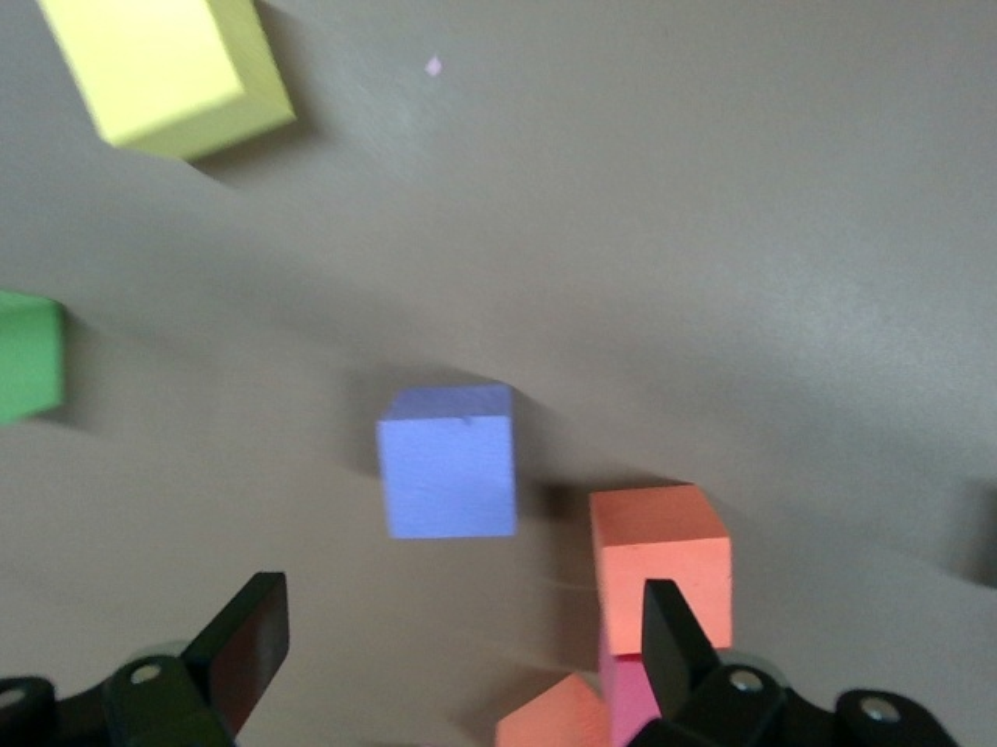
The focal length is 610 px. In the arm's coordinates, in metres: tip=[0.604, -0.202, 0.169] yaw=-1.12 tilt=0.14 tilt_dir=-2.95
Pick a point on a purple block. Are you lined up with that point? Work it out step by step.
Purple block: pixel (449, 461)
Where the gripper would land: (489, 460)
Offset right in the image ≈ -0.018 m
Offset up in the image ≈ 0.000 m
Image right, in the arm's axes = (cos(yaw), sin(yaw)) = (cos(-1.12), sin(-1.12)) = (0.436, -0.900)
Image up, in the arm's axes = (-sin(yaw), cos(yaw)) = (0.900, 0.436)
Move = offset right × image right + offset up × image up = -0.018 × (0.436, -0.900) + 0.000 × (0.900, 0.436) = (-0.008, 0.016) m
Target = tip + move = (0.604, -0.202) + (-0.008, 0.016) = (0.596, -0.186) m
Length of the move = √((-0.008)² + 0.016²) = 0.018 m
Lined up (within 0.02 m)? 0.018 < 0.02, so yes
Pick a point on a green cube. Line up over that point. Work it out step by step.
Green cube: pixel (24, 358)
Where the gripper would land: (489, 460)
Offset right in the image ≈ -0.243 m
Offset up in the image ≈ 0.045 m
Image right, in the arm's axes = (cos(yaw), sin(yaw)) = (cos(-1.12), sin(-1.12)) = (0.436, -0.900)
Image up, in the arm's axes = (-sin(yaw), cos(yaw)) = (0.900, 0.436)
Move = offset right × image right + offset up × image up = -0.243 × (0.436, -0.900) + 0.045 × (0.900, 0.436) = (-0.065, 0.238) m
Target = tip + move = (0.604, -0.202) + (-0.065, 0.238) = (0.539, 0.036) m
Length of the move = √((-0.065)² + 0.238²) = 0.247 m
Already lined up (within 0.02 m)? 0.247 ≥ 0.02, so no
